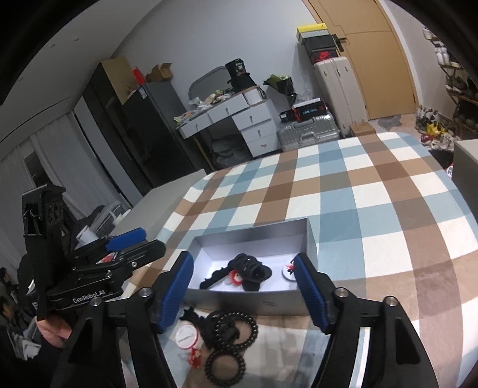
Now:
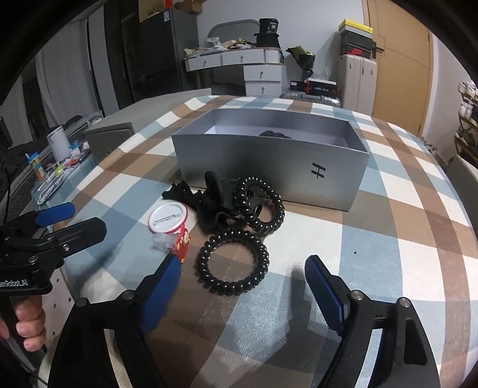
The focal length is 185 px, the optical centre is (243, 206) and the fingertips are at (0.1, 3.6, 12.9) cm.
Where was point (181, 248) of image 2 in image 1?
[195, 361]
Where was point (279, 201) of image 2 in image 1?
[253, 322]
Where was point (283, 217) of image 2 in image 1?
[257, 334]
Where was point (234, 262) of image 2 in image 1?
[228, 367]
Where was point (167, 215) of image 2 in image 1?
[185, 336]
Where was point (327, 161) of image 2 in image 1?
[274, 298]
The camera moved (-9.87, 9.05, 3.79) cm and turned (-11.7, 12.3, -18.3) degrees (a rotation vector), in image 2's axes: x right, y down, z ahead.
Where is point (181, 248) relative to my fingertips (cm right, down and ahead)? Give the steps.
Same point in image 1: (195, 361)
Lens distortion: too large to triangulate
Depth ≈ 13.2 cm
Right of the camera ≈ -4.7 cm
Down from the camera ≈ 3.2 cm
Offset = (right, down, depth) − fingertips = (-4.7, 3.2, 13.2) − (0.1, 3.6, 12.9) = (-4.8, -0.4, 0.3) cm
Between the fingers? maybe
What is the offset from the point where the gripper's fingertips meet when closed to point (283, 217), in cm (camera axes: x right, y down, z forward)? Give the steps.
Same point in image 1: (257, 334)
Lens distortion: large, but it mostly cancels out here
With the camera's turn undone = (257, 334) rotated by (11.7, -12.3, 18.3) degrees = (186, 280)
Disparity in x = 186 − 283 = -97 px
Pixels from centre = 186 − 243 = -57 px
Depth = (focal length × move right − pixels from centre × move ahead) / disparity = (185 × (-9.87) − (-57) × 3.79) / (-97) = (-1825.95 − (-216.03)) / (-97) = -1609.92 / (-97) = 16.6 cm
Right of the camera = (x − centre x) × depth / focal length = (283 − 243) × 16.6 / 185 = 3.6 cm
Down from the camera = (y − centre y) × depth / focal length = (217 − 206) × 16.6 / 185 = 1.0 cm
Offset = (right, down, depth) − fingertips = (3.6, 1.0, 16.6) − (0.1, 3.6, 12.9) = (3.5, -2.6, 3.7) cm
Between the fingers? no
